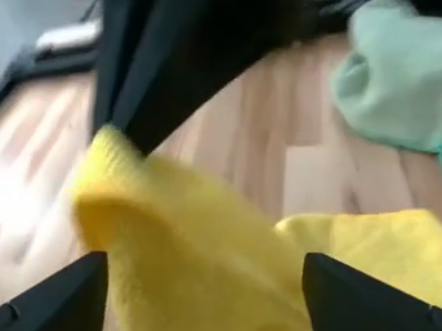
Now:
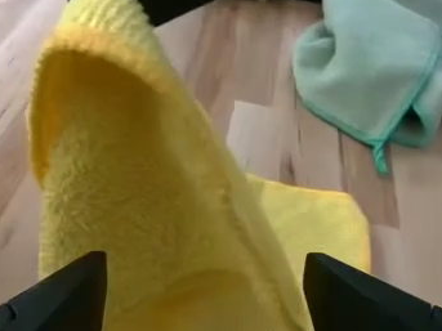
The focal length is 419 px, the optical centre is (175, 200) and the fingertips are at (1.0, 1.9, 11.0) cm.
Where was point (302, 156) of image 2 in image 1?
[363, 183]
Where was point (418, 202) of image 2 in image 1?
out of view
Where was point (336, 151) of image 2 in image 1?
[399, 168]
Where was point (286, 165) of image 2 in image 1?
[349, 196]
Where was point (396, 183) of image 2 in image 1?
out of view
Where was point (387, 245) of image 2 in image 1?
out of view
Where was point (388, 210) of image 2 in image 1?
out of view
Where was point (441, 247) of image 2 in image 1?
out of view
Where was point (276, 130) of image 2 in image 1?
[332, 165]
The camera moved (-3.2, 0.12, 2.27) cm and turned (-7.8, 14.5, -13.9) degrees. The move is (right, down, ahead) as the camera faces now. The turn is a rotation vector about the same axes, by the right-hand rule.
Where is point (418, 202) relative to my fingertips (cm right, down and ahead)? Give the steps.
In image 1: out of view, so can't triangulate
Depth by eye ≈ 30.4 cm
Right of the camera ≈ 17.8 cm
Down from the camera ≈ 0.2 cm
From the fingertips = (right, down, depth) − fingertips = (17.8, 0.2, 30.4) − (1.0, 1.9, 11.0) = (16.8, -1.7, 19.4) cm
If I closed now, would that point be between the fingertips? no
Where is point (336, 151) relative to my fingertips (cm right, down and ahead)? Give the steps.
In image 1: (399, 168)
Lens distortion: small
With the camera's turn undone = (399, 168) rotated by (7.8, -14.5, 13.9) degrees = (287, 154)
Parallax in x = 287 − 336 = -49 px
Pixels from centre = 287 − 175 = 112 px
Depth = (focal length × move right − pixels from centre × move ahead) / parallax = (419 × (-3.2) − 112 × 2.27) / (-49) = (-1340.8 − 254.24) / (-49) = -1595.04 / (-49) = 32.6 cm
Right of the camera = (x − centre x) × depth / focal length = (336 − 175) × 32.6 / 419 = 12.5 cm
Down from the camera = (y − centre y) × depth / focal length = (151 − 200) × 32.6 / 419 = -3.8 cm
From the fingertips = (right, down, depth) − fingertips = (12.5, -3.8, 32.6) − (1.0, 1.9, 11.0) = (11.5, -5.7, 21.6) cm
If I closed now, would that point be between the fingertips? no
